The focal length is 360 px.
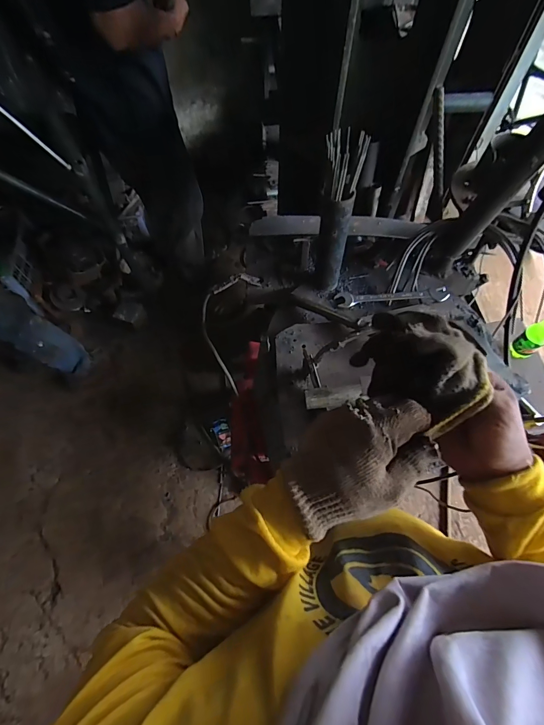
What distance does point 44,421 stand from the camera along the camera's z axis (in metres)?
1.451

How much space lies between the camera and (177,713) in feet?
0.619

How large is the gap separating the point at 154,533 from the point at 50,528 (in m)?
0.373

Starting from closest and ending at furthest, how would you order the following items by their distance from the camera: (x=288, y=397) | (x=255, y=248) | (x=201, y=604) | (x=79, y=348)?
(x=201, y=604) < (x=288, y=397) < (x=255, y=248) < (x=79, y=348)

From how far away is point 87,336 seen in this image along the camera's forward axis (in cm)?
162.9

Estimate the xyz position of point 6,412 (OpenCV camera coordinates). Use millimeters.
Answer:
(-1099, 207, 1474)

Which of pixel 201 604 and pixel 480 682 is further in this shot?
pixel 201 604

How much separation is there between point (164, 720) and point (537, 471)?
321 mm

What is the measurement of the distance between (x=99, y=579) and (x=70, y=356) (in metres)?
0.794

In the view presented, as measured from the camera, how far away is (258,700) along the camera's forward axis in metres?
0.184

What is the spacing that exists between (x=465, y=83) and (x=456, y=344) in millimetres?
1747

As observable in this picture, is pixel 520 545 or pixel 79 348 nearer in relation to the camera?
pixel 520 545

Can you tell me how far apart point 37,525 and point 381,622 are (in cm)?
147.8

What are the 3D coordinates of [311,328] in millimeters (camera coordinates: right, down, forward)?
(74, -64, 670)

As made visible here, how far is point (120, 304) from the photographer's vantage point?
5.075ft

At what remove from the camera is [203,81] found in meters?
1.660

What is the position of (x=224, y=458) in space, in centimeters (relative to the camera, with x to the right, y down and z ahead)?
(-18.3, 36.8, 136.9)

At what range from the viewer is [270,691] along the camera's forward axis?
0.611 ft

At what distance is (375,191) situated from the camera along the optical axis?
0.768m

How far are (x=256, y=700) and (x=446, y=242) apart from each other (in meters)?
0.782

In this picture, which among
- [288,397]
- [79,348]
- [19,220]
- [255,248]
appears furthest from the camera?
[19,220]

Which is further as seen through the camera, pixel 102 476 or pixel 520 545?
pixel 102 476

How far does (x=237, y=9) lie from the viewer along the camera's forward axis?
3.990ft
